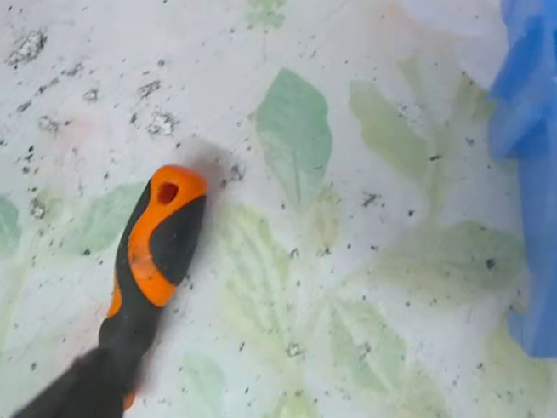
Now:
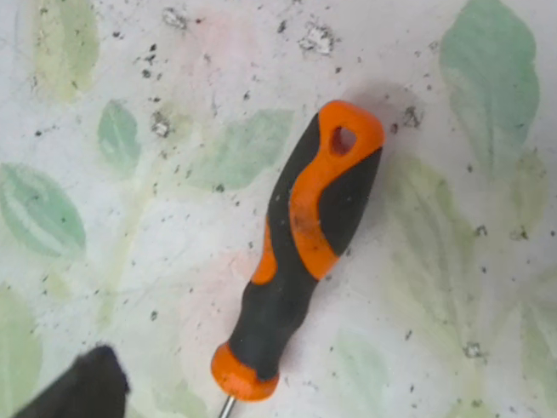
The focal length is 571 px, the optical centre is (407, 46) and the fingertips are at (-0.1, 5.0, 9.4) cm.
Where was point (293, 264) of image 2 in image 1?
[135, 295]
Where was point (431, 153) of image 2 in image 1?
[252, 198]
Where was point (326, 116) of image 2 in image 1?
[157, 176]
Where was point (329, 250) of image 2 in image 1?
[163, 279]
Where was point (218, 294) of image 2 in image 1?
[87, 339]
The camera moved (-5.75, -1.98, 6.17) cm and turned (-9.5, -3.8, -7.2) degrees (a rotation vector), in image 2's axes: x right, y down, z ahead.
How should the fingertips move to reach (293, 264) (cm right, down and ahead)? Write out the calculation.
Match in image 1: (135, 295)
Lens distortion: small
Without the rotation = (135, 295) rotated by (9.5, 3.8, 7.2) degrees = (171, 154)
Shift in x = 171 - 293 = -122 px
Pixels from centre = 171 - 407 = -236 px
Depth = (focal length * move right - pixels from centre * move ahead) / shift = (571 * (-5.75) - (-236) * 6.17) / (-122) = (-3283.25 - (-1456.12)) / (-122) = -1827.13 / (-122) = 15.0 cm
Right of the camera ~ -2.9 cm
Down from the camera ~ 5.3 cm
Offset = (right, down, depth) - fingertips = (-2.9, 5.3, 15.0) - (-0.1, 5.0, 9.4) = (-2.8, 0.3, 5.6) cm
Between the fingers? no
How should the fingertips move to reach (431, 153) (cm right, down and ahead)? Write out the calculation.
Match in image 1: (252, 198)
Lens distortion: small
Without the rotation = (252, 198) rotated by (9.5, 3.8, 7.2) degrees = (284, 81)
Shift in x = 284 - 431 = -147 px
Pixels from centre = 284 - 407 = -123 px
Depth = (focal length * move right - pixels from centre * move ahead) / shift = (571 * (-5.75) - (-123) * 6.17) / (-147) = (-3283.25 - (-758.91)) / (-147) = -2524.34 / (-147) = 17.2 cm
Right of the camera ~ 0.7 cm
Down from the camera ~ 3.0 cm
Offset = (right, down, depth) - fingertips = (0.7, 3.0, 17.2) - (-0.1, 5.0, 9.4) = (0.8, -2.0, 7.8) cm
Between the fingers? no
